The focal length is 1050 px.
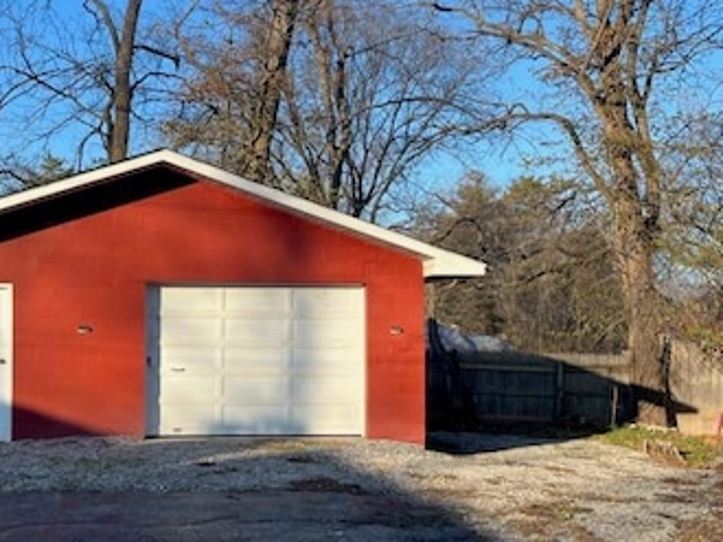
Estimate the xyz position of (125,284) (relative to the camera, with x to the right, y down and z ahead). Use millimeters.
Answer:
(-3102, 171, 13544)

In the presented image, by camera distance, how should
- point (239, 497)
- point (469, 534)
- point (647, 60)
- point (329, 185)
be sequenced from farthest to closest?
point (329, 185), point (647, 60), point (239, 497), point (469, 534)

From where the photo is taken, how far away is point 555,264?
23.3 metres

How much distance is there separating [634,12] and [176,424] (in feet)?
41.8

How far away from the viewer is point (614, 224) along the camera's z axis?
20714mm

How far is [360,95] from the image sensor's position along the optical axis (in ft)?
96.1

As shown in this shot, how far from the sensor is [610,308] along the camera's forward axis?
22980 mm

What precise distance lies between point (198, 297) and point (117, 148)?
1144cm

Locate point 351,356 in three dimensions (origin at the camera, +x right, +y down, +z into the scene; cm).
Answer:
(-14, 115, 1404)

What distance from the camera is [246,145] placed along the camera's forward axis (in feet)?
75.2

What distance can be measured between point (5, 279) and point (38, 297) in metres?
0.48

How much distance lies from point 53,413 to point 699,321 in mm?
12199

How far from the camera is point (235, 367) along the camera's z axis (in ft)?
45.3

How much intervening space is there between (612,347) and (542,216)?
184 inches

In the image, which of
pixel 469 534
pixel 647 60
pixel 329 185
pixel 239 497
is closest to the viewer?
pixel 469 534

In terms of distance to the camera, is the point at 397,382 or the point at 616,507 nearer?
the point at 616,507

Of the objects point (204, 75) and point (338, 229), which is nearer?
point (338, 229)

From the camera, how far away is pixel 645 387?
21.0m

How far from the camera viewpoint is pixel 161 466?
1102 cm

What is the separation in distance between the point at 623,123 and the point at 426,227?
34.0 feet

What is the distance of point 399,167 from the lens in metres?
30.3

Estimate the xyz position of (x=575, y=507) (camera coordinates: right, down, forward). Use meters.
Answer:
(1.80, 2.01, 9.02)

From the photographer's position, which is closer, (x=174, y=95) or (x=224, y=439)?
(x=224, y=439)
